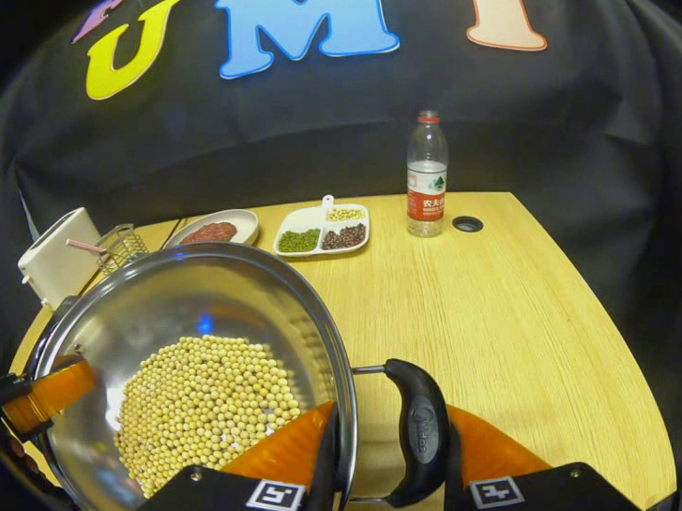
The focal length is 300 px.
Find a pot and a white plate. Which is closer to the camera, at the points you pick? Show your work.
Pot: at (204, 288), depth ≈ 20.9 cm
White plate: at (309, 217), depth ≈ 54.1 cm
Compare the depths: 20.9 < 54.1
Closer to the camera: pot
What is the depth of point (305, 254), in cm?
45.8
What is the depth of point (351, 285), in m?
0.415
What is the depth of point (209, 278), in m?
0.203
